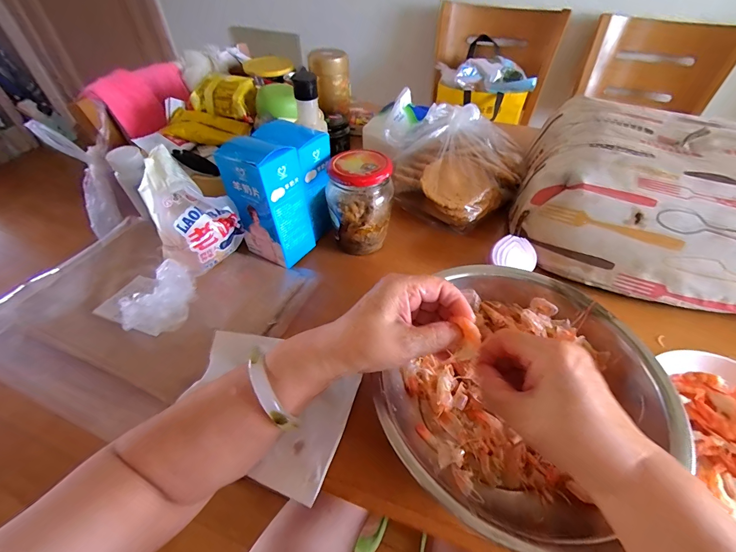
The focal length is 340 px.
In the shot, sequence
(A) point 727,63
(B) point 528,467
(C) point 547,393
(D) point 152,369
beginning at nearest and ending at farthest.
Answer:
(C) point 547,393 < (B) point 528,467 < (D) point 152,369 < (A) point 727,63

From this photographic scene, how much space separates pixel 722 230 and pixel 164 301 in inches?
25.33

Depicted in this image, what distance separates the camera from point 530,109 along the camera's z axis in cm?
121.8

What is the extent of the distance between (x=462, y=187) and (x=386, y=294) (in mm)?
301

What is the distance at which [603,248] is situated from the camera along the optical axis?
0.432 meters

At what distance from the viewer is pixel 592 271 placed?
17.61 inches

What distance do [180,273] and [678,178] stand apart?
24.40 inches

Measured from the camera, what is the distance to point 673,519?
0.179m

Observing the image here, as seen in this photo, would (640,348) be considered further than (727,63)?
No

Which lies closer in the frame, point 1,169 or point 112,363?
point 112,363

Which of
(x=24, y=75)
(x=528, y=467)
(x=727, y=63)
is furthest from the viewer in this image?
(x=24, y=75)

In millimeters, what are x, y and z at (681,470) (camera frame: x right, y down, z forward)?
(177, 110, 190)

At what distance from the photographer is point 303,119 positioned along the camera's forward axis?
45.8 cm

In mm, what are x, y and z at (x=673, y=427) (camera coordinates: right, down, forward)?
(249, 124, 275)

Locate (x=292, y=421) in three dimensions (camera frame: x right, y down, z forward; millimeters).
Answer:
(-65, 125, 290)

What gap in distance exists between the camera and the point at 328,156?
45.3cm

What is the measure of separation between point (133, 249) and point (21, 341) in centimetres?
16.7

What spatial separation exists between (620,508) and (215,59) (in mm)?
885

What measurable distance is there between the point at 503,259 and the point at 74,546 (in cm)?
48.8

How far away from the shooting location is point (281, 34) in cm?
142.8

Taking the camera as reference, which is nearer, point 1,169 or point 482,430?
point 482,430

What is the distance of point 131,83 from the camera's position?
0.577m

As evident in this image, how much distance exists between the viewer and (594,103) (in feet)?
1.843
